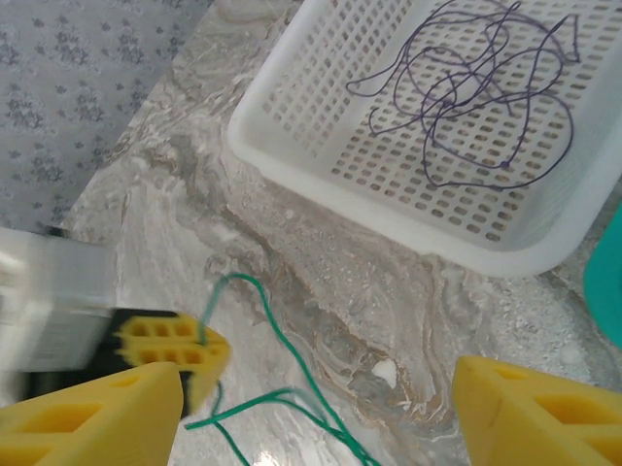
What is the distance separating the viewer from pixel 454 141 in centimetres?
33.4

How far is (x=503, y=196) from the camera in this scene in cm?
29.7

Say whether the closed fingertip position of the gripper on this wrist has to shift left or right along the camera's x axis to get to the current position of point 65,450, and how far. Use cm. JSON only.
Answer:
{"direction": "left", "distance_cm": 3.8}

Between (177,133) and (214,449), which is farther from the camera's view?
(177,133)

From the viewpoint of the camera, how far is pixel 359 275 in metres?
0.335

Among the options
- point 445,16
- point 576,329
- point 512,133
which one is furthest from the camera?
point 445,16

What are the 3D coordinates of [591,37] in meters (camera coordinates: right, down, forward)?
(0.230, -0.162, 0.310)

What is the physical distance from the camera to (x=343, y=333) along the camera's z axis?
0.324 metres

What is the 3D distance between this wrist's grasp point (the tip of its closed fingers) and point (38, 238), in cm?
12.8

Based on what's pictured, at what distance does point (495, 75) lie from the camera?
33.5cm

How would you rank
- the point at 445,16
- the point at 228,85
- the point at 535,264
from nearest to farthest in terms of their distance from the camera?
the point at 535,264
the point at 445,16
the point at 228,85

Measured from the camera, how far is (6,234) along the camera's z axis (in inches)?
5.67

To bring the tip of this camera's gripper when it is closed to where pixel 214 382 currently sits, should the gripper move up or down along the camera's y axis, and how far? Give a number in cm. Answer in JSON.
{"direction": "down", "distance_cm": 5.2}

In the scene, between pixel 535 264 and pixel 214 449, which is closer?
pixel 535 264

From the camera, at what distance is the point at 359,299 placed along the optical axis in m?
0.328

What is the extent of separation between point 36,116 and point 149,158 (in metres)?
0.187

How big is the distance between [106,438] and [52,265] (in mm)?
105

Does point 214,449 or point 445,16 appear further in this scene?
point 445,16

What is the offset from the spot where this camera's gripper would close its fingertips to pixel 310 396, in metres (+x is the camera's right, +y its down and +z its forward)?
(-0.003, 0.101, 0.224)

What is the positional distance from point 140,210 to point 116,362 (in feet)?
1.149

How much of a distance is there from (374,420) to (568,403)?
9.63 inches

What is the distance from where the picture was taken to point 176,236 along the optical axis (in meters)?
0.452

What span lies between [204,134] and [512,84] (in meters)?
0.356

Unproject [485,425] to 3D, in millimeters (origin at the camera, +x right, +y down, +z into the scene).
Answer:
(36, 40, 79)

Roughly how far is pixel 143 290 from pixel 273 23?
38.7cm

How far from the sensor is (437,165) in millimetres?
331

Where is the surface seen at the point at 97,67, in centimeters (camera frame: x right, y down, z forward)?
(-33.1, -25.6, 57.9)
